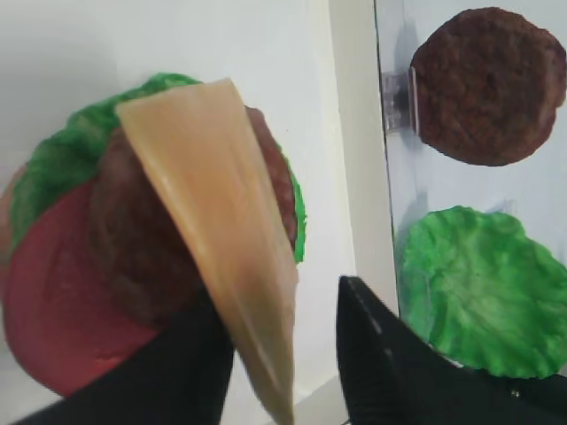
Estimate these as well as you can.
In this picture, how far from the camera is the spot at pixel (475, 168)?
The camera is 34.8 centimetres from the spot at pixel (475, 168).

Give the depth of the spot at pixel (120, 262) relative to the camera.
Roughly 13.0 centimetres.

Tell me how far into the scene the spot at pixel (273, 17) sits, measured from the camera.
The camera is 21.8 centimetres from the spot at pixel (273, 17).

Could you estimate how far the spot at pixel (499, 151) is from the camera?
That's 24.2 centimetres.

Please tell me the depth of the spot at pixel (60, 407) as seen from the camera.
Maybe 6.1 centimetres.

